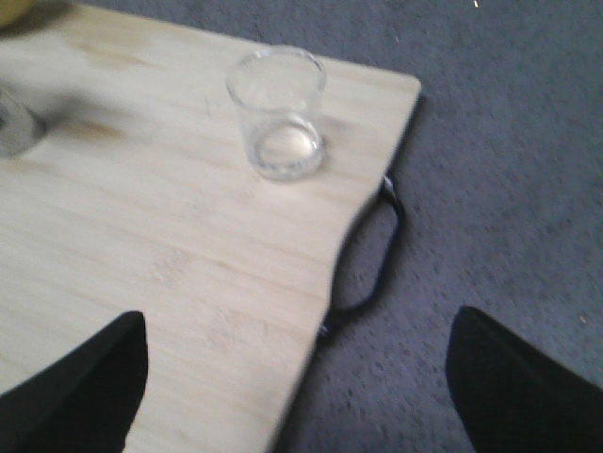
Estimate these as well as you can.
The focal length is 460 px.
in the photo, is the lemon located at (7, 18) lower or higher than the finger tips higher
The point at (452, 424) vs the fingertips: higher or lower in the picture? lower
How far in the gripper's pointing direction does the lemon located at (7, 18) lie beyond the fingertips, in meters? 0.27m
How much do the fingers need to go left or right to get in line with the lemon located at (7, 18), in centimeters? 22cm left
